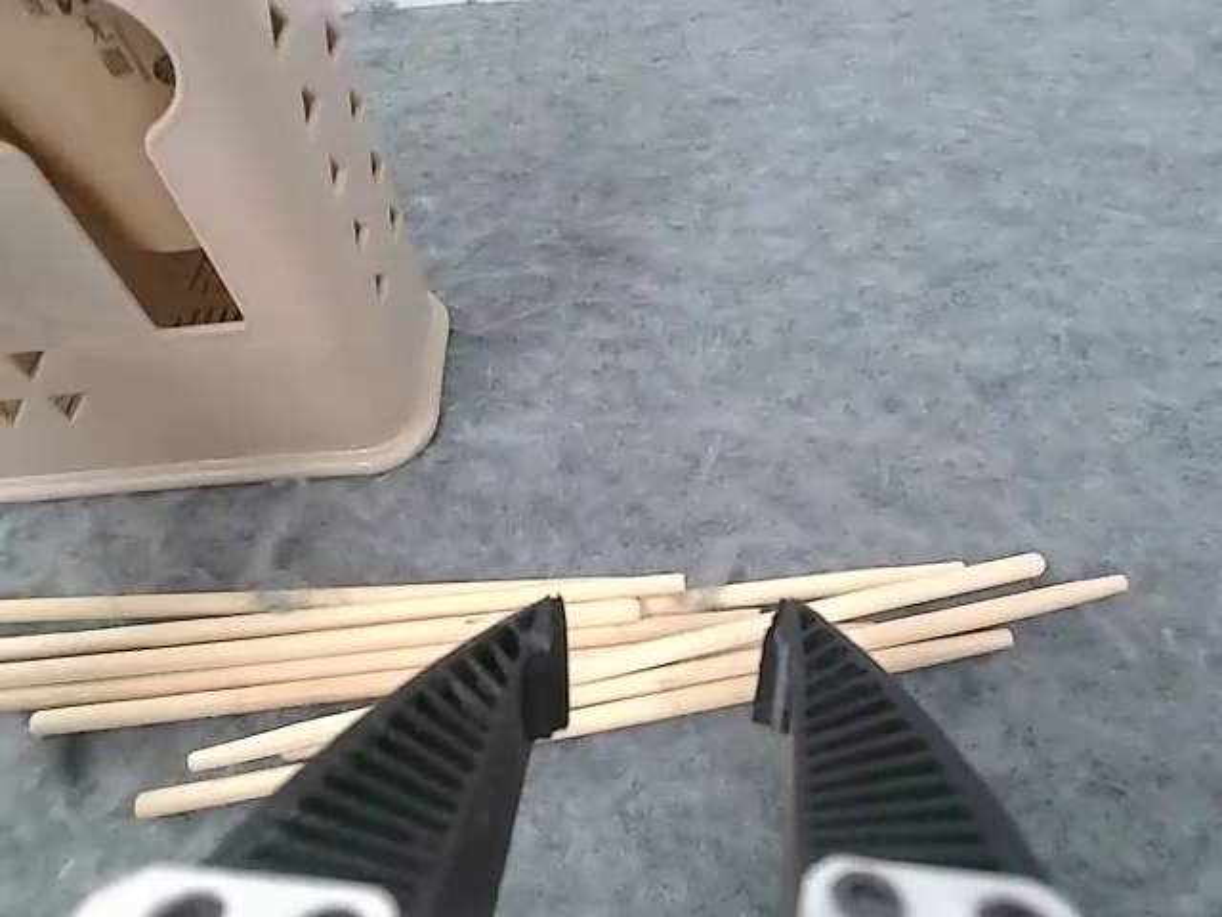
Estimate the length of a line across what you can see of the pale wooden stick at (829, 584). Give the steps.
Real size ≈ 6.8 cm
Endpoints: (644, 606), (953, 570)
Size in the image = √((953 − 644)² + (606 − 570)²) = 311 px
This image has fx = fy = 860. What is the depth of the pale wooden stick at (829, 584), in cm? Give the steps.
Distance = focal length × real size ÷ size in the image = 860 × 6.8 ÷ 311 = 18.8 cm
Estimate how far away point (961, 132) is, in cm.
26.6
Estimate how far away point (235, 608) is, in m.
0.209
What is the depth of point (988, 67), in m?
0.282
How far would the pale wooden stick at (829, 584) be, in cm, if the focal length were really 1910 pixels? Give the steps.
Distance = focal length × real size ÷ size in the image = 1910 × 6.8 ÷ 311 = 41.8 cm
